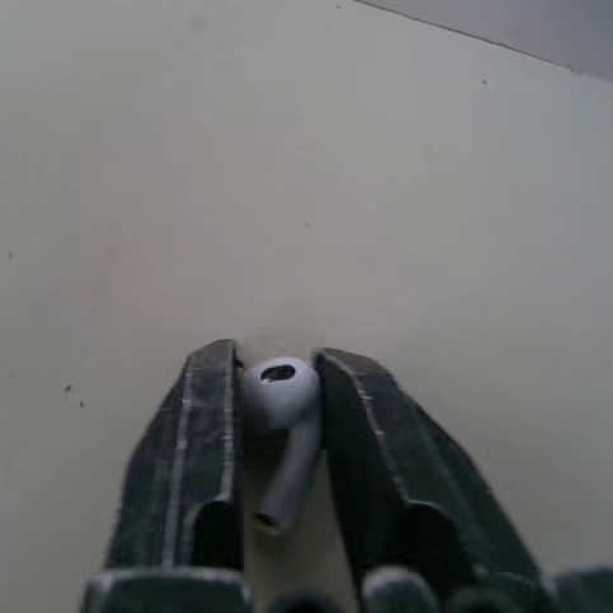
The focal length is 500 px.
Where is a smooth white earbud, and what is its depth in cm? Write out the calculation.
Location: (279, 388)
Endpoints: (278, 358), (291, 524)
Size in pixels = √((291 − 278)² + (524 − 358)²) = 167 px
Real size ≈ 2.9 cm
Depth = focal length × real size / size in pixels = 500 × 2.9 / 167 = 8.7 cm
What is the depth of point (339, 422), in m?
0.084
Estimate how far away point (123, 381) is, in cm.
9.2
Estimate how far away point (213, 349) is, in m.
0.095
